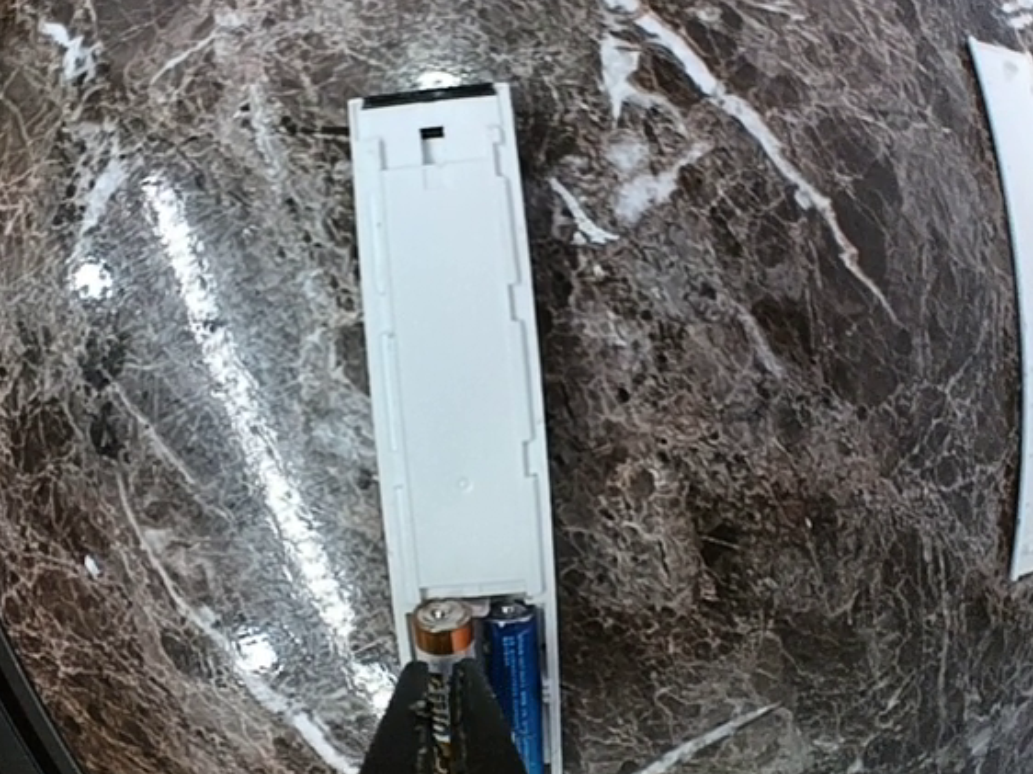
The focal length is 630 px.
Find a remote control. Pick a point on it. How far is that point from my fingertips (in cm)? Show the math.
Where the fingertips would meet: at (441, 685), depth ≈ 9.4 cm
Remote control: at (453, 346), depth ≈ 10.4 cm
Ahead = object depth - fingertip depth = 10.4 - 9.4 = 1.0 cm
Right of the fingertips ≈ 0.2 cm
Down from the fingertips ≈ -5.5 cm
Straight-line distance = √(ahead² + right² + down²) = √(1.0² + 0.2² + (-5.5)²) = 5.6 cm
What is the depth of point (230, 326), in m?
0.131
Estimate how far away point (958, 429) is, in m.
0.120
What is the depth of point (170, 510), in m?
0.132
